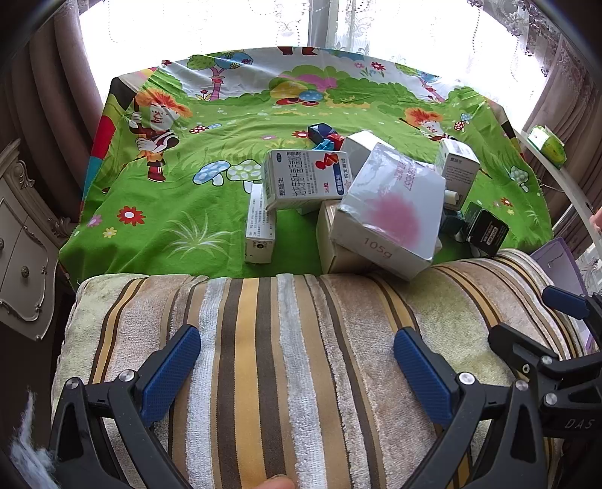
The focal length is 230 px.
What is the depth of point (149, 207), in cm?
22.6
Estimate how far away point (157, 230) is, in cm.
20.4
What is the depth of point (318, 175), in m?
0.170
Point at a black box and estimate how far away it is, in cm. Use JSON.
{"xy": [485, 231], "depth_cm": 17.2}
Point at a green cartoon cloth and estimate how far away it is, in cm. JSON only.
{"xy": [166, 204], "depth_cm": 23.3}
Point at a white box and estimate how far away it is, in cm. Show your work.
Position in the image: (260, 236)
Endpoints: (246, 222), (275, 225)
Apparent span = sqrt((275 - 246)**2 + (225 - 222)**2) = 29 px
True span ~ 2.4 cm
Depth = focal length * true span / apparent span = 230 * 2.4 / 29 = 19.0 cm
